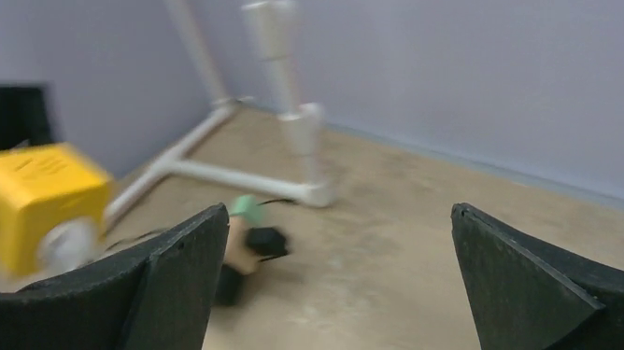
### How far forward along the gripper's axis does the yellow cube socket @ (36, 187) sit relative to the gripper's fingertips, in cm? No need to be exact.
The yellow cube socket @ (36, 187) is 6 centimetres ahead.

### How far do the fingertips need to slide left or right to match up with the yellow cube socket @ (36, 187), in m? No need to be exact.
About 0.19 metres left, I think.

